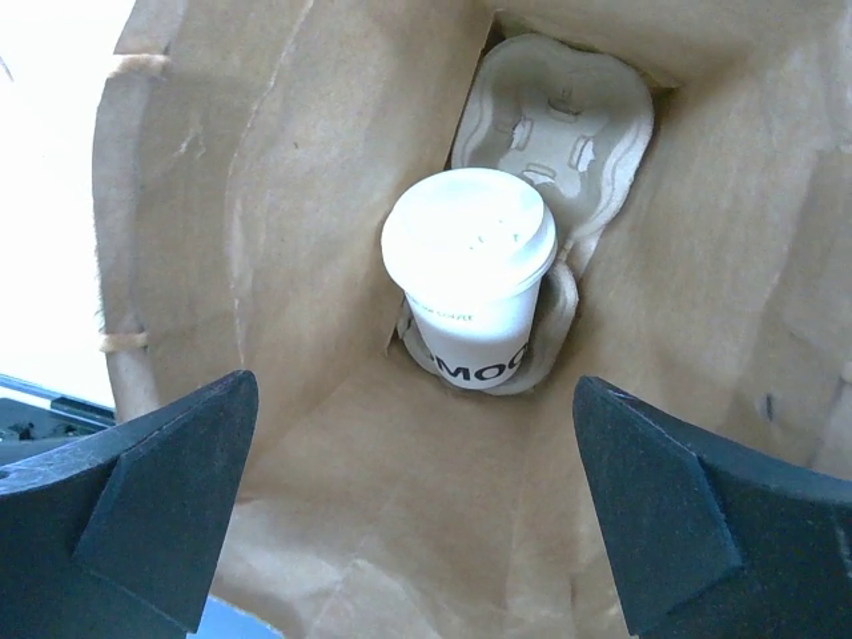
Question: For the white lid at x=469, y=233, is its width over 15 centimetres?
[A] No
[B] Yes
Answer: [A]

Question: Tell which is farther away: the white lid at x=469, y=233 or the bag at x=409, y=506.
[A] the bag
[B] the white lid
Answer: [B]

